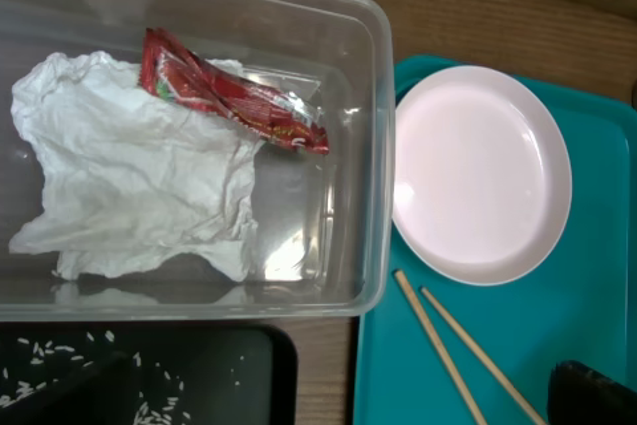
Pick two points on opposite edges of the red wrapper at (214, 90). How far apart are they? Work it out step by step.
Physical size ≈ 13.2 cm
Edges: (143, 54), (328, 148)
Size in pixels = √((328 − 143)² + (148 − 54)²) = 208 px
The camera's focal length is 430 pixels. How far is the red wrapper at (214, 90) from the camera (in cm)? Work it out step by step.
Depth = focal length × physical size / size in pixels = 430 × 13.2 / 208 = 27.3 cm
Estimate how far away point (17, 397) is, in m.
0.270
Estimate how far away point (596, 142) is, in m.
0.432
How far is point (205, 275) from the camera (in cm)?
30.6
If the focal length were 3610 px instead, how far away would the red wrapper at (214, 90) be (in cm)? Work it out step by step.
Depth = focal length × physical size / size in pixels = 3610 × 13.2 / 208 = 229.1 cm
